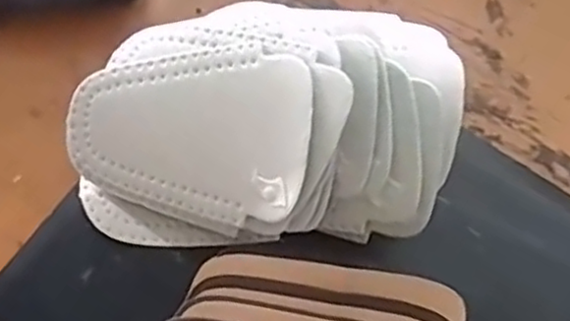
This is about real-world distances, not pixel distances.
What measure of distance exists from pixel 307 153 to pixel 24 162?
0.172m

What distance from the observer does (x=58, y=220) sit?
377 mm

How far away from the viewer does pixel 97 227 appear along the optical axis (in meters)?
0.375

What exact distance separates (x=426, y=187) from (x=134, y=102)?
0.154 m

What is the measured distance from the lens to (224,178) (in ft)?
1.180

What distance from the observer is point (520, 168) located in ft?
1.462

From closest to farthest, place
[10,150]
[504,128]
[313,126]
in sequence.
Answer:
[313,126] < [10,150] < [504,128]

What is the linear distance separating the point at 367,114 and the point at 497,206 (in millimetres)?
111

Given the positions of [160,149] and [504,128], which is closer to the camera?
[160,149]

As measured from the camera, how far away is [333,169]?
36.0cm

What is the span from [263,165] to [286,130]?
2.1 centimetres

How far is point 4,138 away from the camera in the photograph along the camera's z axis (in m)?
0.410

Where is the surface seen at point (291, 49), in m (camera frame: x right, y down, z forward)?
(0.003, -0.055, 0.357)

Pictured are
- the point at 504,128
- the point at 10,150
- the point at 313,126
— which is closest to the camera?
the point at 313,126

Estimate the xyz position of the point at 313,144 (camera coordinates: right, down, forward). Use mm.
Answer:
(14, -8, 346)

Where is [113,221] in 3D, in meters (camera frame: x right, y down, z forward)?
(-0.090, 0.032, 0.375)

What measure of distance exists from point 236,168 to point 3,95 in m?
0.165

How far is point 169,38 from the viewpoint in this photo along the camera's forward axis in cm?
37.2

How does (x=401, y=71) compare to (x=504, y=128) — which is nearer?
(x=401, y=71)

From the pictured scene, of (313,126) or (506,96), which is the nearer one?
(313,126)

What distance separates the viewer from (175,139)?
1.200 ft

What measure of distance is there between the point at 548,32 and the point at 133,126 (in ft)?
0.936

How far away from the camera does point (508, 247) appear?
1.330 feet
